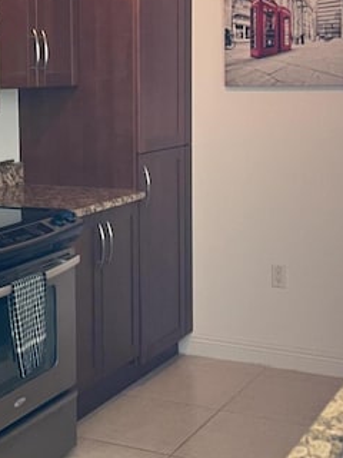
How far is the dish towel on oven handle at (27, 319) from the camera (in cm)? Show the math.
Endpoints: (27, 276), (29, 378)
True span ≈ 34.1 cm
Span in the image = sqrt((29 - 27)^2 + (378 - 276)^2) = 102 px
Focal length ≈ 900 px
Depth = focal length * true span / span in the image = 900 * 34.1 / 102 = 300.9 cm
